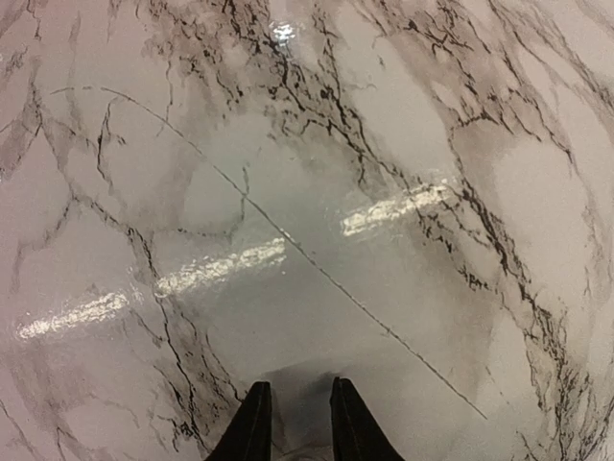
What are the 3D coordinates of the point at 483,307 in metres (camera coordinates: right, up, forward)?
(0.060, -0.026, 0.094)

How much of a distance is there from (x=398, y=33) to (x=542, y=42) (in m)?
0.067

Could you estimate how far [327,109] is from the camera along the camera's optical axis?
0.326 ft

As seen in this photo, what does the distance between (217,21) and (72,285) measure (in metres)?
0.110

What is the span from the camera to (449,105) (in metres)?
0.098

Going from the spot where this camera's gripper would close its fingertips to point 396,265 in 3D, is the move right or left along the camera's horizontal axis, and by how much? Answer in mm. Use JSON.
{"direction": "right", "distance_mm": 28}

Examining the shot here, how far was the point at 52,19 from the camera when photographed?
4.27 inches

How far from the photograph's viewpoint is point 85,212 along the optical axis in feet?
0.334

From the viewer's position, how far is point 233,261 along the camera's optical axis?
0.098m

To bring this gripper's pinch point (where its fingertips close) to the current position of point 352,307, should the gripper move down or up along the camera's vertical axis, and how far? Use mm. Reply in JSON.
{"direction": "up", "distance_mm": 28}

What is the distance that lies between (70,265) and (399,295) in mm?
114

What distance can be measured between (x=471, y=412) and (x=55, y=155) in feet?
0.596

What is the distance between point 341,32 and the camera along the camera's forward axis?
0.101 metres

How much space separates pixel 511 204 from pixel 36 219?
17.5 cm

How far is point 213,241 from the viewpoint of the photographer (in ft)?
0.325

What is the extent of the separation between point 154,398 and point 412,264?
9.7 cm

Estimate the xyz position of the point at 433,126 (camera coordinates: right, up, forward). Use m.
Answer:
(0.043, 0.033, 0.098)

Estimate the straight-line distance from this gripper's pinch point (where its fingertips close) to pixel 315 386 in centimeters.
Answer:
0.5

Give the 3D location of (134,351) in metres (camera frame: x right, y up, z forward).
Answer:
(-0.056, -0.042, 0.098)

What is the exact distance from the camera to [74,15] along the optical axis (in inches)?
4.24

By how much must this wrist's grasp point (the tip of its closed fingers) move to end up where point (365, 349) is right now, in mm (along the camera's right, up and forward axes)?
(19, 15, 2)

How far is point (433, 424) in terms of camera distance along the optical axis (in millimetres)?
93
